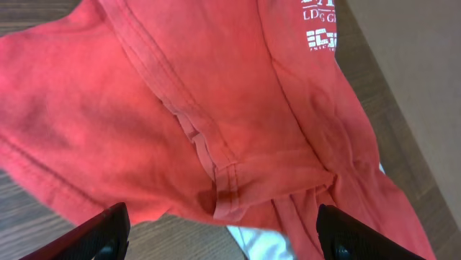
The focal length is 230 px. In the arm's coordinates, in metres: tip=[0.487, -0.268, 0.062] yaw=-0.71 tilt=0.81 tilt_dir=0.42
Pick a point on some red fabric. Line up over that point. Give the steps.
Red fabric: pixel (142, 71)
Where the gripper would land: (185, 208)
Offset right in the picture ~ -0.037 m
Offset up in the picture ~ 0.087 m
Picture right, in the arm's axes = (cos(yaw), sin(yaw)) = (cos(-0.71), sin(-0.71)) = (0.758, -0.652)
Picture up, in the arm's axes = (-sin(yaw), cos(yaw)) = (0.652, 0.758)
Move = offset right * picture right + offset up * picture up = -0.037 * (0.758, -0.652) + 0.087 * (0.652, 0.758) = (0.029, 0.090) m
New position = tip + move = (0.487, -0.268) + (0.029, 0.090) = (0.516, -0.178) m
Distance to move = sqrt(0.029**2 + 0.090**2) = 0.095 m
Lined up to begin with (within 0.02 m)? 0.095 >= 0.02, so no
